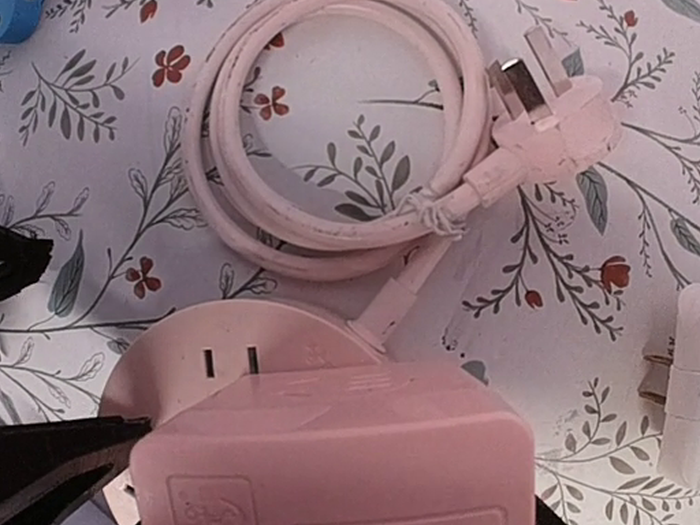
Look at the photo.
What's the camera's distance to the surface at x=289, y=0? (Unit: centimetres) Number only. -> 15.0
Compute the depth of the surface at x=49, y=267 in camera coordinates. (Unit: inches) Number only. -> 6.3
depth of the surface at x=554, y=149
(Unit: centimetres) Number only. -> 12.1
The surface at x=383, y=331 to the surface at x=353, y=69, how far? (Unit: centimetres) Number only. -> 8.7
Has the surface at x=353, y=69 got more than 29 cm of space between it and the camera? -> no
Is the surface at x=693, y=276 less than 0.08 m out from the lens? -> no
